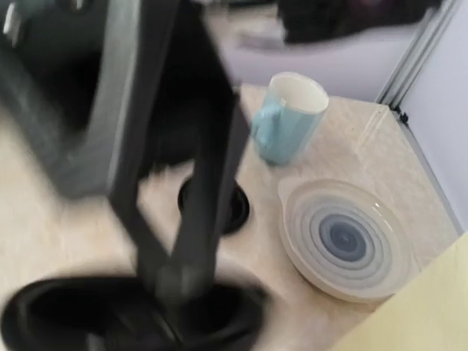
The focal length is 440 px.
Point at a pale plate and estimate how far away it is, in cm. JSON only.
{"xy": [348, 240], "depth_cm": 54.7}
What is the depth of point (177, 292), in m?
0.122
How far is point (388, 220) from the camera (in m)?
0.580
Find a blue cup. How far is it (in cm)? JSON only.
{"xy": [288, 116], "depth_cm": 54.0}
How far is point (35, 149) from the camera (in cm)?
9.1
